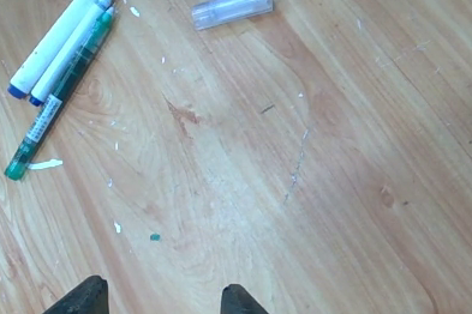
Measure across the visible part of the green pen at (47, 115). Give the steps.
Real span ≈ 11.8 cm
Edges: (10, 177), (112, 9)
Span in the image = √((112 - 10)² + (177 - 9)²) = 197 px
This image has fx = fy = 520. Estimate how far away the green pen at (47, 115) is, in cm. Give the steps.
Depth = focal length · real span / span in the image = 520 · 11.8 / 197 = 31.1 cm
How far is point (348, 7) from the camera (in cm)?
24.0
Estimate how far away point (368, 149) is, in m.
0.231
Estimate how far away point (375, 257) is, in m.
0.225
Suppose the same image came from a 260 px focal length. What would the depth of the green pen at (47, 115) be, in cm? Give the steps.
Depth = focal length · real span / span in the image = 260 · 11.8 / 197 = 15.6 cm
